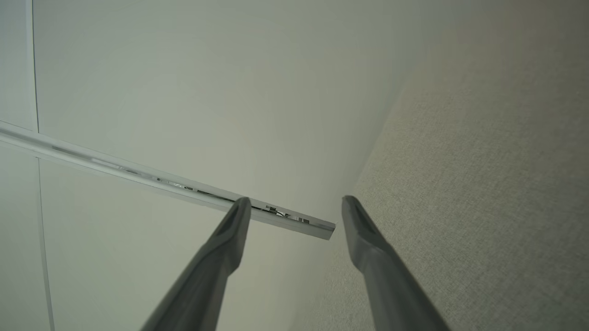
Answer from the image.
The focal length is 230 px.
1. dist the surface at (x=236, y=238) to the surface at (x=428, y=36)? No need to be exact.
Close to 77 centimeters.
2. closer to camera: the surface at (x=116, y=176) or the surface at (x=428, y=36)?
It's the surface at (x=428, y=36).
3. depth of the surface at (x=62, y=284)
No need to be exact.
88 centimeters.
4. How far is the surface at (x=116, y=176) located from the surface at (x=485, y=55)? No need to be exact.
That's roughly 92 centimeters.
